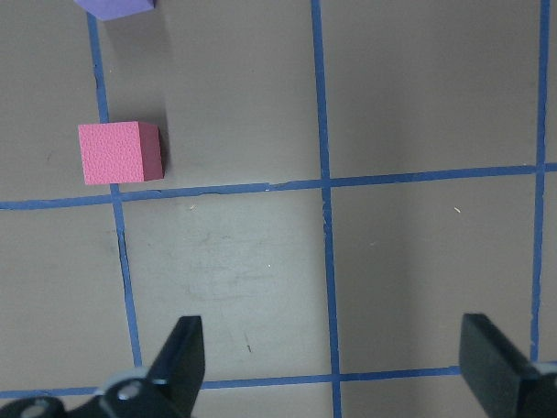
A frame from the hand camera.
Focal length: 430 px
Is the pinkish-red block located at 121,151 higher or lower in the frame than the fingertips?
Higher
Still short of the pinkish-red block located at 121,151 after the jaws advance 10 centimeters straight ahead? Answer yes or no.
Yes
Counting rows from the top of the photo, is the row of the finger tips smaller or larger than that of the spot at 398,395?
Smaller
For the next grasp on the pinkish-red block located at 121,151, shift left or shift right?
Left
